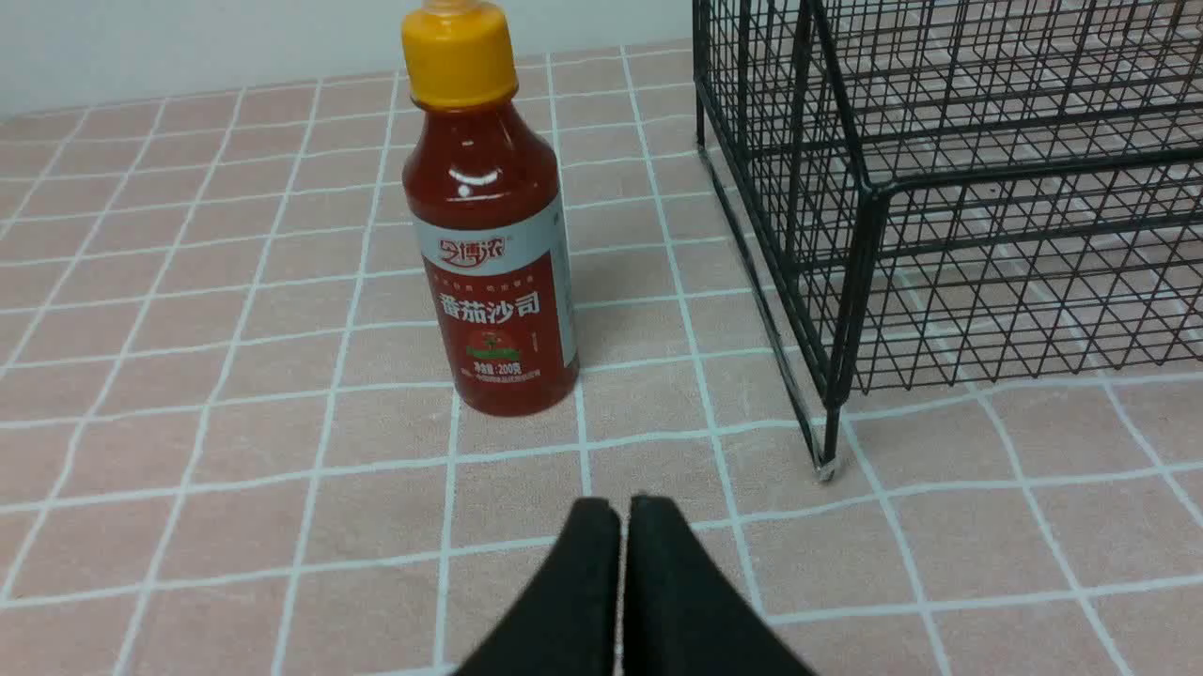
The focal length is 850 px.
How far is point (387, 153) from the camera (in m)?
0.466
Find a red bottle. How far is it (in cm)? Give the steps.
Pixel: (482, 175)
Endpoints: (414, 214), (559, 197)
Apparent span = √((559 − 414)² + (214 − 197)²) = 146 px
Physical span ≈ 4.6 cm
Distance from the camera = focal length × physical span ÷ apparent span = 850 × 4.6 ÷ 146 = 26.8 cm
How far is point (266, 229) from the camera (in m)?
0.418
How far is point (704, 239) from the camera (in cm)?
39.5
